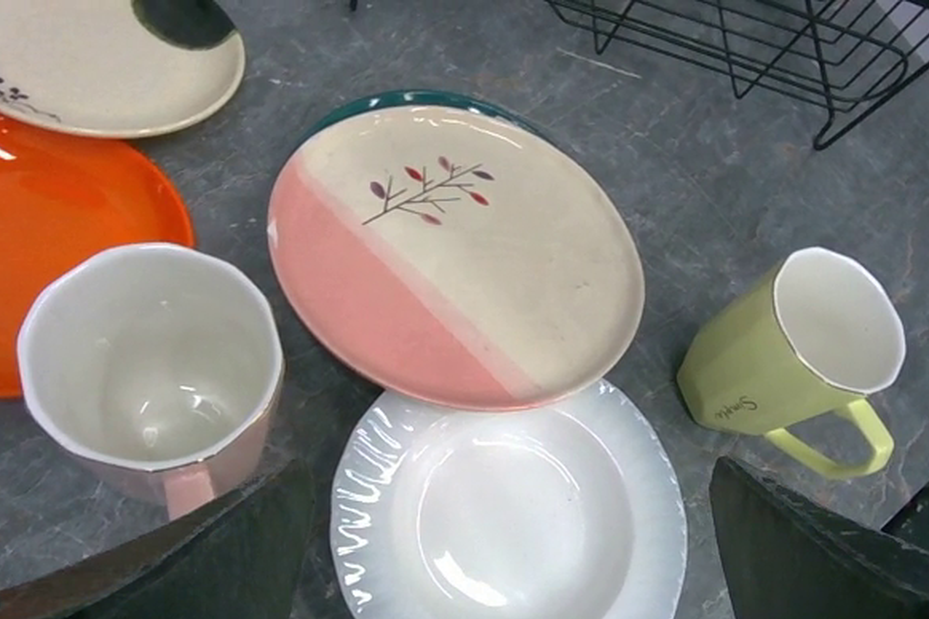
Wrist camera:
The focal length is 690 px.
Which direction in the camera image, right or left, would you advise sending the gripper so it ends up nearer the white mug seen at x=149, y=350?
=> left
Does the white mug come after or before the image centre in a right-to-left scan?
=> after
